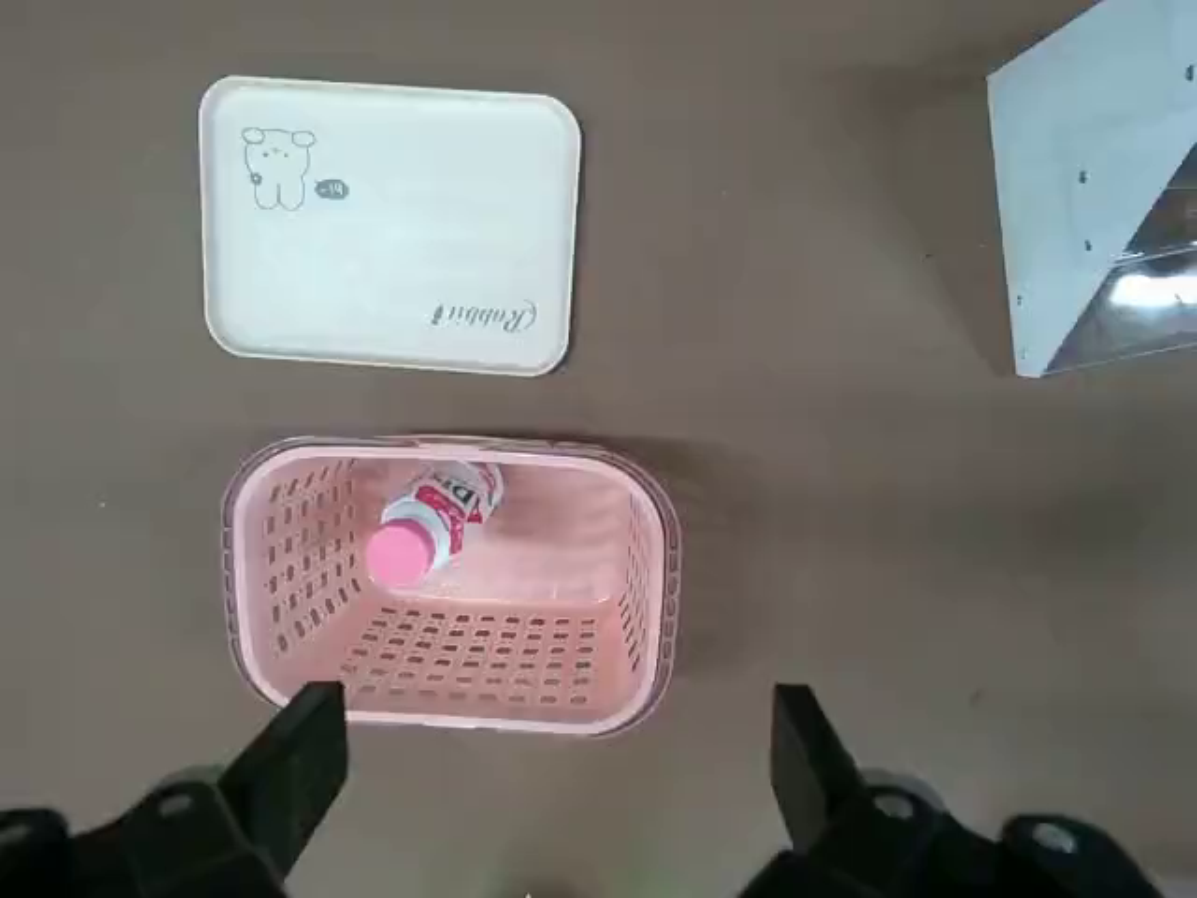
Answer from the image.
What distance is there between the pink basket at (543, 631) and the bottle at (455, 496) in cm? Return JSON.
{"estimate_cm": 17.9}
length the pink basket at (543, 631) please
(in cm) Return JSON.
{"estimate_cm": 29.9}
